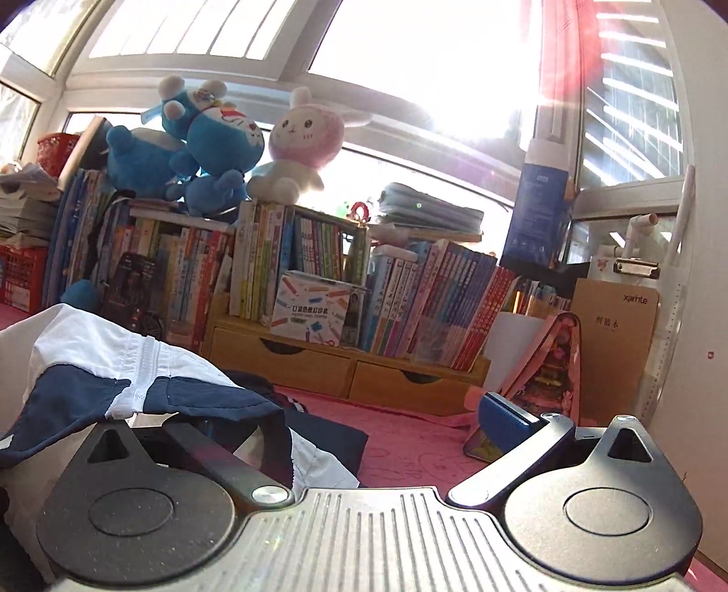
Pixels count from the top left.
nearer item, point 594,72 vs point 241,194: point 241,194
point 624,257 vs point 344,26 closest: point 624,257
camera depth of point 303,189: 57.9 centimeters
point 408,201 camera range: 62.6 centimeters
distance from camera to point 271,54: 59.5 centimeters
